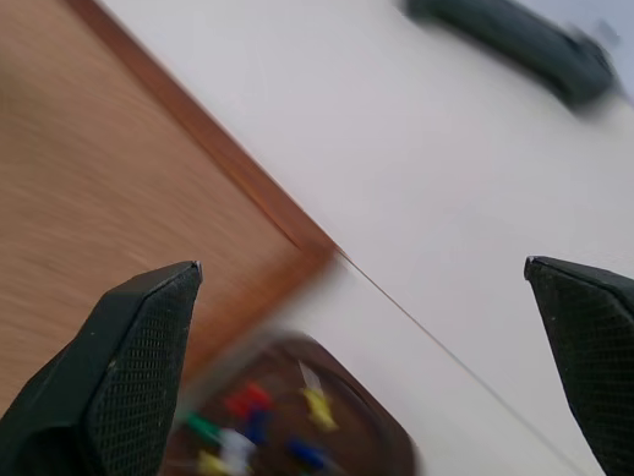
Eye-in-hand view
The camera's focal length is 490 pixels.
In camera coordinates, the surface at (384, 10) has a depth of 42 centimeters.
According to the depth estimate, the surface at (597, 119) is 46 centimeters from the camera.
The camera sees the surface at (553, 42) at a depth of 44 centimeters.
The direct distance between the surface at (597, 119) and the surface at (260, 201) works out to 38 centimeters.
